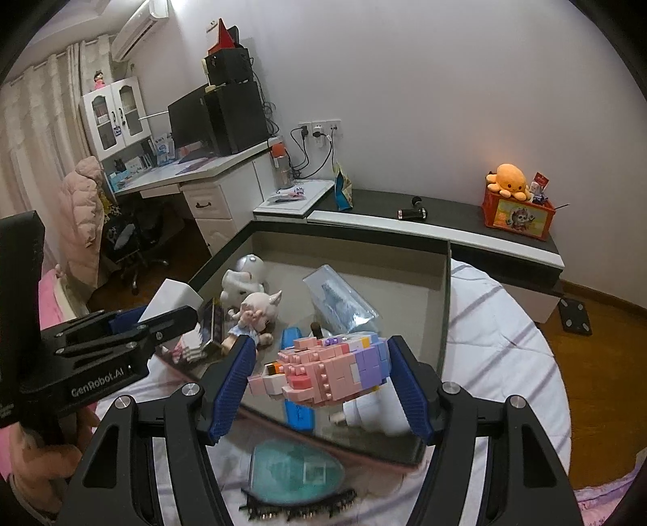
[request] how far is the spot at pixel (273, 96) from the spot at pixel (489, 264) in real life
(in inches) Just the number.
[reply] 53.5
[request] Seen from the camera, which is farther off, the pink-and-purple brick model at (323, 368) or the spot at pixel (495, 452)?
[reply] pink-and-purple brick model at (323, 368)
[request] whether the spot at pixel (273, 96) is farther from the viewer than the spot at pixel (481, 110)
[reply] yes
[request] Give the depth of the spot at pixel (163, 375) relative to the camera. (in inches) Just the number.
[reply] 9.4
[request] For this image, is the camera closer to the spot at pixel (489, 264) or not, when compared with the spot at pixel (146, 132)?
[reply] yes
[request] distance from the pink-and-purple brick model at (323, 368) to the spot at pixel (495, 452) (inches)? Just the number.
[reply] 2.8
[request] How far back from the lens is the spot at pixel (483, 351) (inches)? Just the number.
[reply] 8.1
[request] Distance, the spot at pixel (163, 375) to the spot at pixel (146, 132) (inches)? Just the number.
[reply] 97.6
